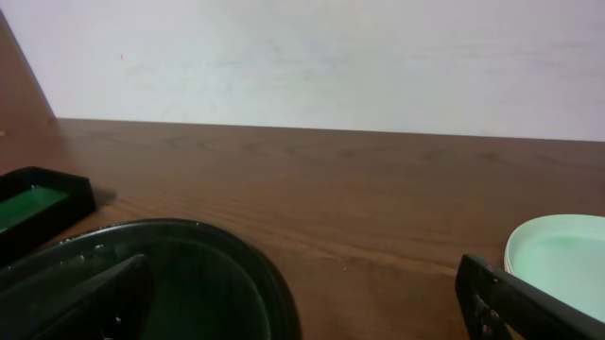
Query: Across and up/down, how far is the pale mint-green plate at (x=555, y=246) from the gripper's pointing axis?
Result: Right by 252 mm, down by 123 mm
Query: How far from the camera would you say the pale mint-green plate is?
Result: Approximately 300 mm
